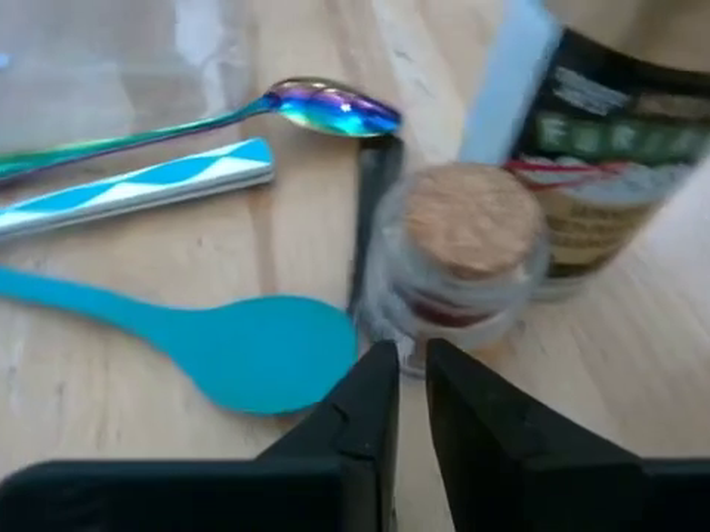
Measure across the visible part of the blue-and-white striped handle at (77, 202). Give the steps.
Real span ≈ 1.2 cm
Edges: (74, 186), (82, 222)
Span in the image = √((82 - 74)² + (222 - 186)²) = 37 px
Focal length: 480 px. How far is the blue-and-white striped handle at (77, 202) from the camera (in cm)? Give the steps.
Depth = focal length × real span / span in the image = 480 × 1.2 / 37 = 15.6 cm
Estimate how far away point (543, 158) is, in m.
0.10
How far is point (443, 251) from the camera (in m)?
0.10
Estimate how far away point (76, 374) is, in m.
0.14
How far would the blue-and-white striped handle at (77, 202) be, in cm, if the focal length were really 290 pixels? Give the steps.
Depth = focal length × real span / span in the image = 290 × 1.2 / 37 = 9.4 cm
